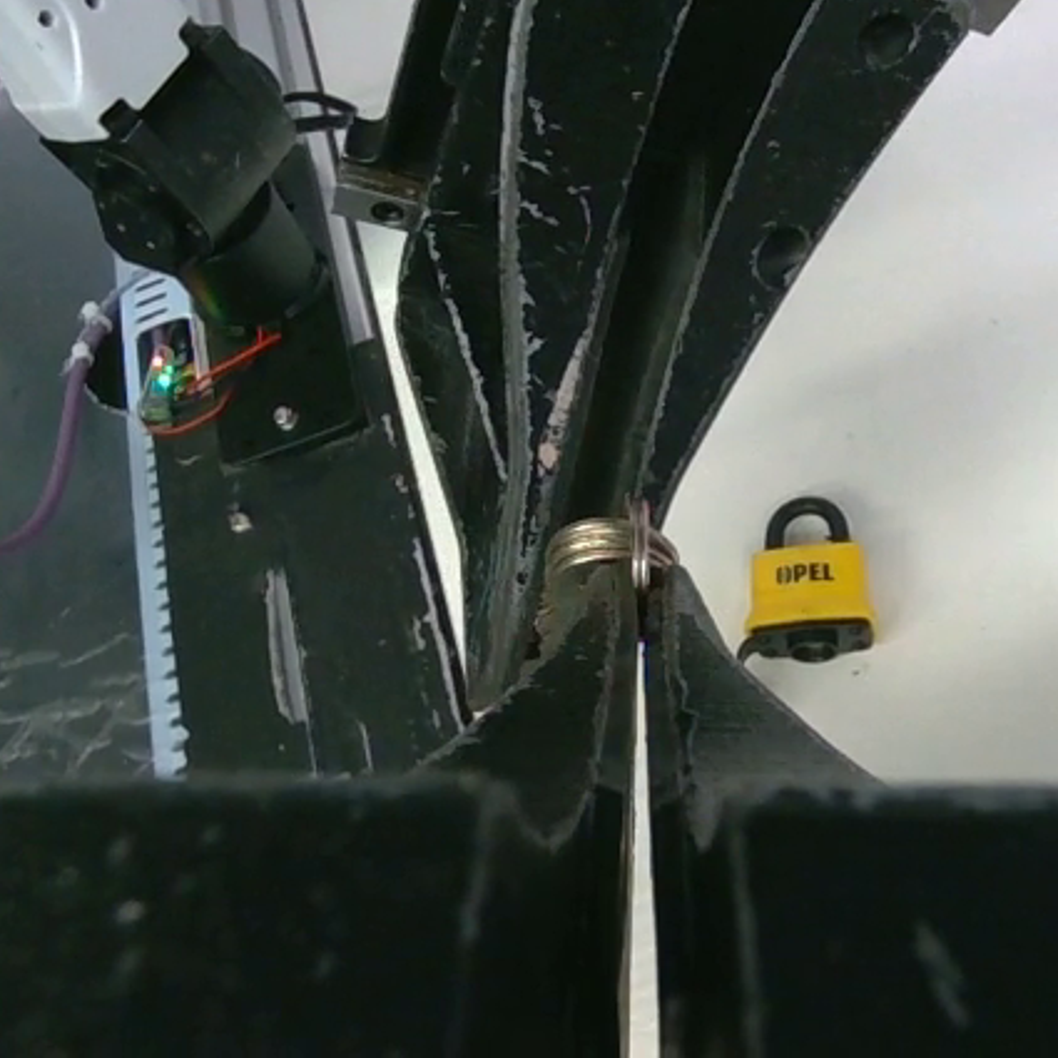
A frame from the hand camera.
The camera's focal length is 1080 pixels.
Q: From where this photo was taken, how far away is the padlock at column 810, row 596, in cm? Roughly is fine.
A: 40 cm, roughly.
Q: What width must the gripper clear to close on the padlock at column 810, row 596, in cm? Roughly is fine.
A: I'd put it at 4 cm.
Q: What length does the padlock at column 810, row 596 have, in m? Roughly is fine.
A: close to 0.07 m
